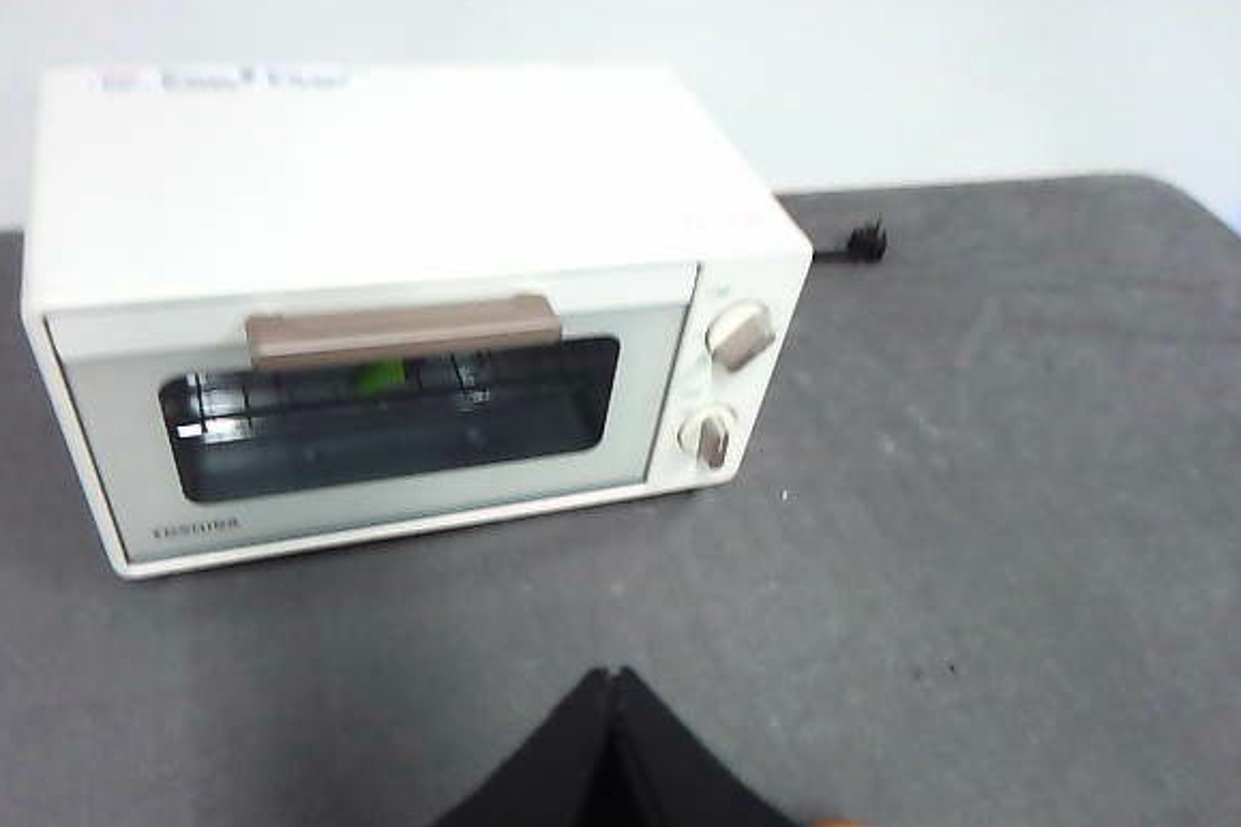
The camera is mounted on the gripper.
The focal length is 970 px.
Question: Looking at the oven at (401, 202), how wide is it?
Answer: 35.9 cm.

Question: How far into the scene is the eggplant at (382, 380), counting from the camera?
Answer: 49.0 cm.

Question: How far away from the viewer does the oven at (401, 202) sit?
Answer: 46.6 cm.

